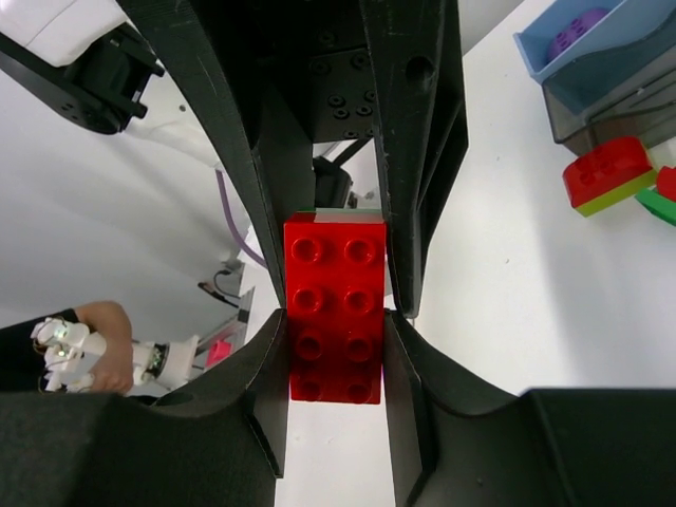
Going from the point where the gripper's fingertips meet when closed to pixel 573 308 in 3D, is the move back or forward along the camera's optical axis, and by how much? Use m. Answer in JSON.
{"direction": "forward", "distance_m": 0.198}

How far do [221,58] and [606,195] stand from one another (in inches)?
13.24

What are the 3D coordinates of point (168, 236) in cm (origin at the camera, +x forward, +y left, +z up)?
(134.2, 57.4, 7.3)

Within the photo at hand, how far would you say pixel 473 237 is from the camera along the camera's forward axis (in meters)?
0.472

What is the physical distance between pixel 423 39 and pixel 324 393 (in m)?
0.111

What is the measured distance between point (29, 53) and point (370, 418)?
18.86 inches

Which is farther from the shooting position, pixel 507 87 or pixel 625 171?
pixel 507 87

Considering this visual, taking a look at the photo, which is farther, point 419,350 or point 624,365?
point 624,365

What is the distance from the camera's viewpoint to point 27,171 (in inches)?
43.55

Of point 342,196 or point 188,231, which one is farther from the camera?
point 188,231

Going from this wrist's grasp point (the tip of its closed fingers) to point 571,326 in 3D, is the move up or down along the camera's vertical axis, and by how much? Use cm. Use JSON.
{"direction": "down", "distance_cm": 3.5}

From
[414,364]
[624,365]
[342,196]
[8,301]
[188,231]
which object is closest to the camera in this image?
[414,364]

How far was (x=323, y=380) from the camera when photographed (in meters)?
0.139

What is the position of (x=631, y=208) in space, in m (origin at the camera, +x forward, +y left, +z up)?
(0.336, -0.233, 0.041)

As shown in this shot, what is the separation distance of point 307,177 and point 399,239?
60 millimetres

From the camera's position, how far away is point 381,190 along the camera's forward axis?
0.434 feet

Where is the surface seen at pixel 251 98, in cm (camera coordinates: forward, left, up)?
(13.2, 3.0, 5.1)

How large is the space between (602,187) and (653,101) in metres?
0.096

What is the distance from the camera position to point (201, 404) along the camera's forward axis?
6.9cm

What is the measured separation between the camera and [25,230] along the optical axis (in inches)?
51.45

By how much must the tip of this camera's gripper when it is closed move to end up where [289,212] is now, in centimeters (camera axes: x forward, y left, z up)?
(0.7, 1.8, 3.9)

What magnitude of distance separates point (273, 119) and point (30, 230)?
4.986 ft

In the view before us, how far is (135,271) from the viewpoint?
1500 mm

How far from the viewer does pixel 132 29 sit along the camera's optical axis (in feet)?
1.227

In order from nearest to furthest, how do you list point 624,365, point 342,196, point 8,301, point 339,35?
1. point 339,35
2. point 624,365
3. point 342,196
4. point 8,301

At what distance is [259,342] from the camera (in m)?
0.109

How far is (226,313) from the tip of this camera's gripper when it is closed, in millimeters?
1695
